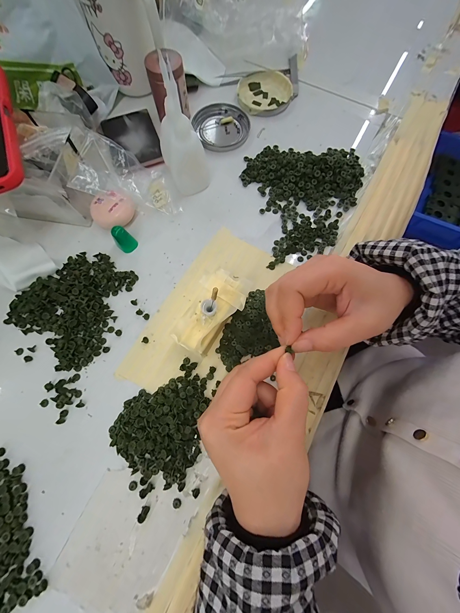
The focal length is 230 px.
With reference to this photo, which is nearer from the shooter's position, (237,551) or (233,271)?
(237,551)

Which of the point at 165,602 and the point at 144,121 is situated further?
the point at 144,121

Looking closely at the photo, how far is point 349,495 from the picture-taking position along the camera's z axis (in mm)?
272

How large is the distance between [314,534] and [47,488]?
227 millimetres

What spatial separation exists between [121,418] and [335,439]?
10.90 inches

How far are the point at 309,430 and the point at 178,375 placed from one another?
13.8cm

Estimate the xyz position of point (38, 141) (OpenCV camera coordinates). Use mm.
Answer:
(-194, -167, 237)

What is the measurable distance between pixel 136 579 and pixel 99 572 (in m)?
0.031

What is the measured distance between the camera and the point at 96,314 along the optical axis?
0.812 feet

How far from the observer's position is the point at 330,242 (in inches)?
11.00

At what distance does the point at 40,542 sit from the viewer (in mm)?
199

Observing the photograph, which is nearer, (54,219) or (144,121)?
(54,219)

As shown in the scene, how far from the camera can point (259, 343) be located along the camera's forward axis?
0.801ft

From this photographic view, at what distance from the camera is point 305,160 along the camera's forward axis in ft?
0.965

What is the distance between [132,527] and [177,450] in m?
0.069

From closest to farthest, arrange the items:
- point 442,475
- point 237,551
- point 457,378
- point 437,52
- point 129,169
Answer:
point 237,551 → point 442,475 → point 457,378 → point 129,169 → point 437,52

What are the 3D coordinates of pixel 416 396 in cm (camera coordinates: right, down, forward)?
(18.7, 9.1, 23.5)

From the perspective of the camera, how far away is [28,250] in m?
0.268

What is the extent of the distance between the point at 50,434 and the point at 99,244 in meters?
0.202

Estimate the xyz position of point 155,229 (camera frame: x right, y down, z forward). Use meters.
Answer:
(-0.090, -0.093, 0.283)

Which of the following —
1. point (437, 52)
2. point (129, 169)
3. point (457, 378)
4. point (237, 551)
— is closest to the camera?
point (237, 551)

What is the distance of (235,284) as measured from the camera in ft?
0.755

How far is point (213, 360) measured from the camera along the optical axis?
242 mm
